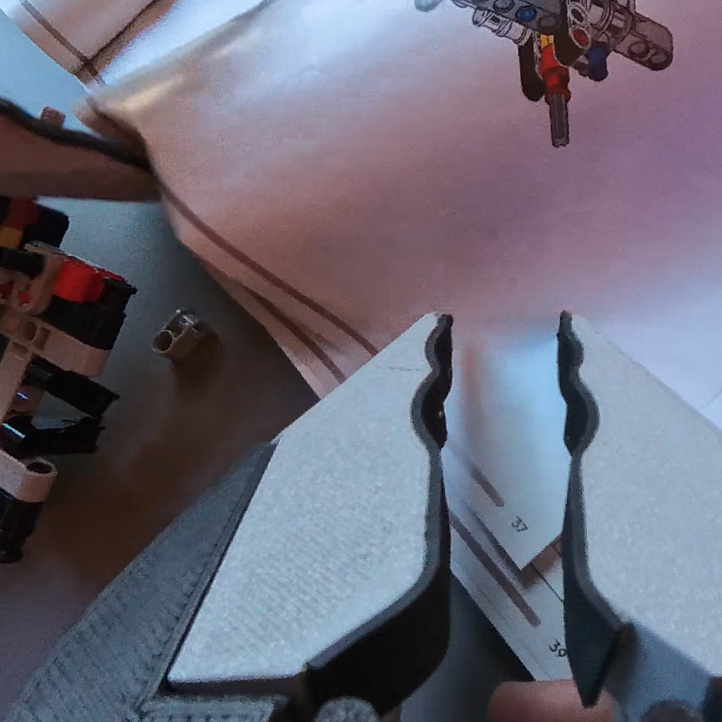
What's the range from the camera to the surface at column 206, row 132 (mm)?
Answer:
159 mm
Give me the depth of the surface at column 668, row 81. Measure in mm.
Answer:
132 mm
What's the camera depth reading for the surface at column 666, row 324 (mm)?
Answer:
135 mm
How far does the surface at column 352, row 202 lie from the point of view of this shot (mm)?
Answer:
152 mm
Quick one: depth of the surface at column 478, row 666 (mm)?
Answer:
137 mm
Say the depth of the surface at column 302, row 171. Measure in mm.
Answer:
152 mm
